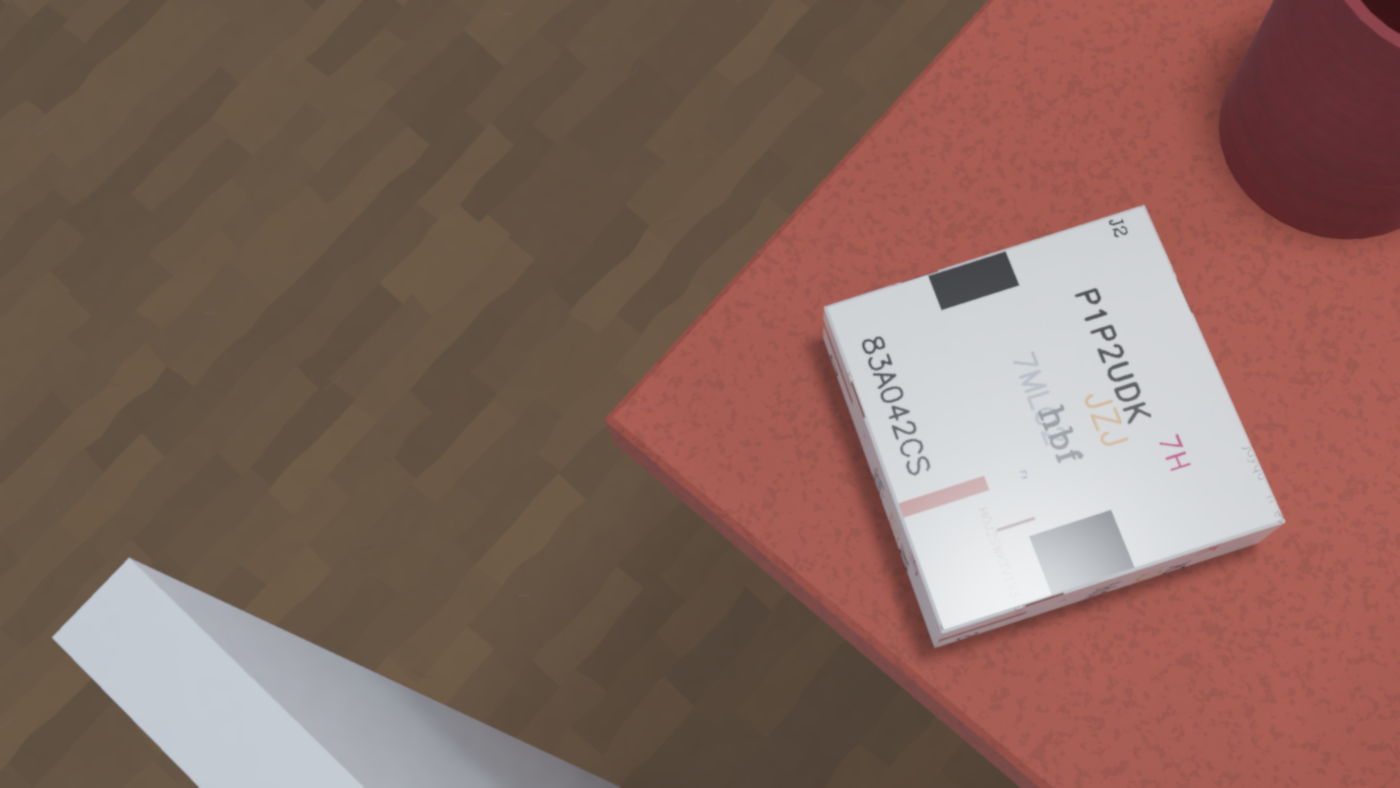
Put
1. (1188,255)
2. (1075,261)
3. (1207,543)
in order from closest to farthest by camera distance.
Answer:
1. (1207,543)
2. (1075,261)
3. (1188,255)

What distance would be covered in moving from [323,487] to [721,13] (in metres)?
0.484

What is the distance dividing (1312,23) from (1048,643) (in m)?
0.169

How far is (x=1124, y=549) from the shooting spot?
38.9 cm

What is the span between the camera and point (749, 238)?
1.167 meters

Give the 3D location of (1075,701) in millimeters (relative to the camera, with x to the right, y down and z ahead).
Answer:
(99, 81, 404)

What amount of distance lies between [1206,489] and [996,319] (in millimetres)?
69

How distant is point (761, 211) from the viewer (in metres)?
1.173

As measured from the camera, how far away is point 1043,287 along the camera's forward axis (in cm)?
41.1

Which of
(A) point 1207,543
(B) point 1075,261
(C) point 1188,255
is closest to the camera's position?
(A) point 1207,543

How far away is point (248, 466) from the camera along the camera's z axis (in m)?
1.142

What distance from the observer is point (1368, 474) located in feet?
1.367

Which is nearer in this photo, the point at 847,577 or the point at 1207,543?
the point at 1207,543

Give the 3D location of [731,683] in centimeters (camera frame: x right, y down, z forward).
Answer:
(2.2, 20.1, 106.8)

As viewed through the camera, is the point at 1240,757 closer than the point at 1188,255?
Yes

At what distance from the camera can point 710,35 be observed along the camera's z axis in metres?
1.222

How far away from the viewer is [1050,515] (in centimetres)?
39.3

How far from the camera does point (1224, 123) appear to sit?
0.444 meters

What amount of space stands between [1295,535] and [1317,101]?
0.376 ft

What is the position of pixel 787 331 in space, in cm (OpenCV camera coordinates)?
(2.5, -1.8, 44.1)

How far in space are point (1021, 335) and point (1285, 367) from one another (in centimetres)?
8.0

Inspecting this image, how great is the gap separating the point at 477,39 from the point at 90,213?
1.098 ft
